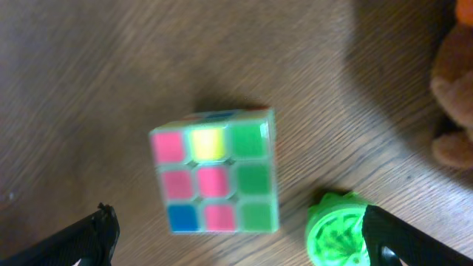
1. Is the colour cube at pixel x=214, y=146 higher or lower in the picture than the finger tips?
In the picture, the colour cube at pixel x=214, y=146 appears higher than the finger tips.
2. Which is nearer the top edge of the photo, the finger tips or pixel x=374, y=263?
The finger tips are nearer the top of the photo than pixel x=374, y=263.
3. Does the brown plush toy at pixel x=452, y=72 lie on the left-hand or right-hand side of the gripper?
Hmm, right.
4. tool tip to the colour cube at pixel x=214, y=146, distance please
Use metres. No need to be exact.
0.03 m, roughly.
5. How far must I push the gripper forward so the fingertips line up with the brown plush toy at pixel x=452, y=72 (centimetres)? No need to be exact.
The brown plush toy at pixel x=452, y=72: 4 cm.
